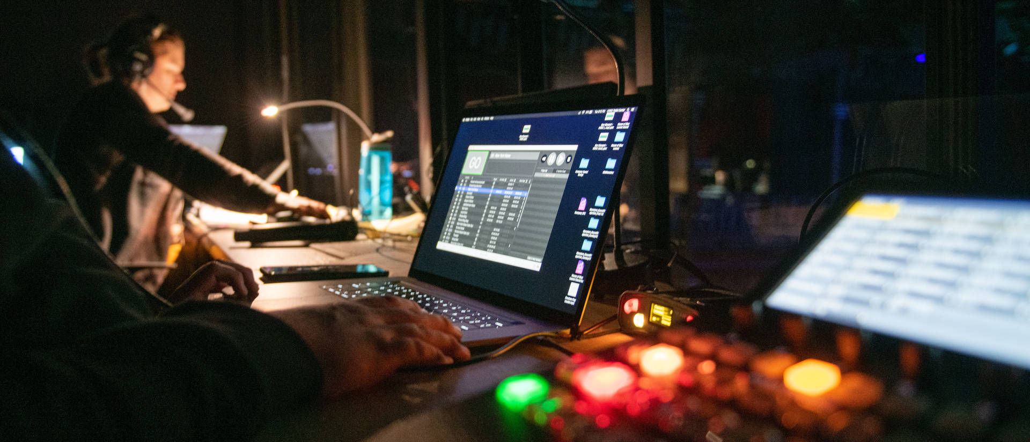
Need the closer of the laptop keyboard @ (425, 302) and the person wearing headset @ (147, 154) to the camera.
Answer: the laptop keyboard
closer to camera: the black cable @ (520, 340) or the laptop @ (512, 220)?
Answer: the black cable
